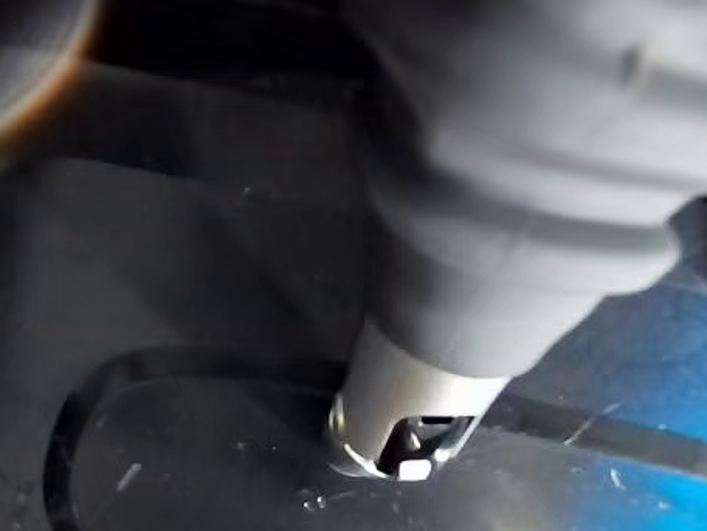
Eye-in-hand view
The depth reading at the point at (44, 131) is 14.3 centimeters.
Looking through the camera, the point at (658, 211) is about 6.1 centimeters away.
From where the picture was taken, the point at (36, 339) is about 13.9 centimeters away.
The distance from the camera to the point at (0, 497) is 13.0 centimeters.
